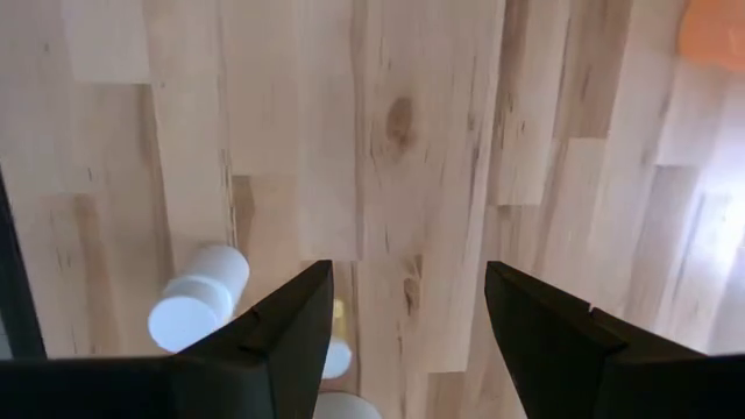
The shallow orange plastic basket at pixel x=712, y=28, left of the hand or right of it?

Right, I think.

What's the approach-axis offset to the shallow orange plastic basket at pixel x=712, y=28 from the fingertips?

19.2 cm forward.

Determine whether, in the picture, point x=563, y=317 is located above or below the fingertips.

In the picture, point x=563, y=317 is below the fingertips.

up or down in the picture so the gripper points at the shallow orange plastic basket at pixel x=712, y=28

Go up to aim at the shallow orange plastic basket at pixel x=712, y=28.

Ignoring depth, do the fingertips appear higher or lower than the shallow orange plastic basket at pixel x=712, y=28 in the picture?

In the picture, the fingertips appear lower than the shallow orange plastic basket at pixel x=712, y=28.

